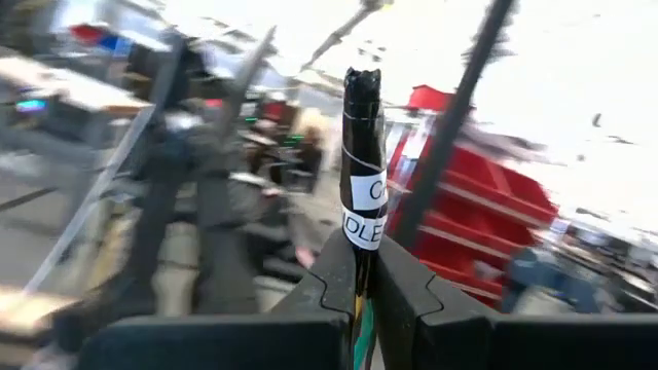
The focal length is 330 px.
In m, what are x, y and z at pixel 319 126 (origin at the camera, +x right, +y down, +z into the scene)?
(-0.150, -0.715, 3.888)

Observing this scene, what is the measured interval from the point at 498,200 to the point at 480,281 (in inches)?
21.94

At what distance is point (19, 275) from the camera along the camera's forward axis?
5.780ft

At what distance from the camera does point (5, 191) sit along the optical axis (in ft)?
8.160

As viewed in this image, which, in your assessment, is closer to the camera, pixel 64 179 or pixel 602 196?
pixel 64 179

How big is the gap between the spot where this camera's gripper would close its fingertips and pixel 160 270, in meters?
0.447

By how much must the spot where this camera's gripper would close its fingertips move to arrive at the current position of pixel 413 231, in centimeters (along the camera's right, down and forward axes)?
(11.5, 4.8, 40.0)

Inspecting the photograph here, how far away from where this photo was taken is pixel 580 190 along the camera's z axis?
245.3 centimetres

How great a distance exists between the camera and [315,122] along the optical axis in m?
3.883

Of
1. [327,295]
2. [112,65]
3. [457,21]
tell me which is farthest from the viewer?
[112,65]

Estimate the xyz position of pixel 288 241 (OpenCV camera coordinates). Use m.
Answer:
(-0.126, 0.152, 0.962)

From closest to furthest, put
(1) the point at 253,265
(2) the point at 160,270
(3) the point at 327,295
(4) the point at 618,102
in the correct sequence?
1. (3) the point at 327,295
2. (2) the point at 160,270
3. (1) the point at 253,265
4. (4) the point at 618,102

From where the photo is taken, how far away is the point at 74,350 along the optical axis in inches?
18.37

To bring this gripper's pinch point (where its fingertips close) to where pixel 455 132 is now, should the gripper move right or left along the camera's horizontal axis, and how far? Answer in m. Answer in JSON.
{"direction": "right", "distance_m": 0.172}

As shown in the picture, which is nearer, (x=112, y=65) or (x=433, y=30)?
(x=433, y=30)

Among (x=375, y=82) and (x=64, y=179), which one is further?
(x=64, y=179)

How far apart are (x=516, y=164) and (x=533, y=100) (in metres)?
0.481

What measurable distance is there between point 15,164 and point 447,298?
2.772 meters

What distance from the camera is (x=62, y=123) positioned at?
193.7 centimetres

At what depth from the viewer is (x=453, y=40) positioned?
2822 mm

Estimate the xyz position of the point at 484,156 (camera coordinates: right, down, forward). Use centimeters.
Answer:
(114.7, -23.7, 249.2)

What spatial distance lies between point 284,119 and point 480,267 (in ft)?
8.436

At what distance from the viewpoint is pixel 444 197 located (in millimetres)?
2330

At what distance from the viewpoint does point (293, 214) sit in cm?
128.8

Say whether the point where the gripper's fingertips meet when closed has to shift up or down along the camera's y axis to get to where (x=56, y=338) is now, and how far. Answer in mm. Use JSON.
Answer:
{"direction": "down", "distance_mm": 208}

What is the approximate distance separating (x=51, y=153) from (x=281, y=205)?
1.690m

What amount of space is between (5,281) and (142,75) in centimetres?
238.6
